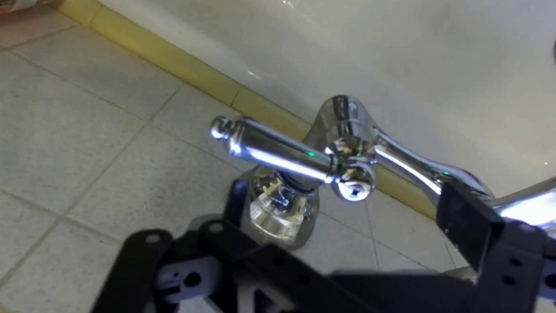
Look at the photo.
What's the depth of the point at <92, 269> in this frame, in meters? -> 0.173
What's the depth of the point at <552, 107> in this frame, in meters? -> 0.514
What's the depth of the point at <115, 310> in this frame, in meters? -> 0.080
What's the depth of the point at <213, 238> in this frame, in meters? -> 0.108
What's the depth of the point at <33, 27> in this frame, in meters? -> 0.284
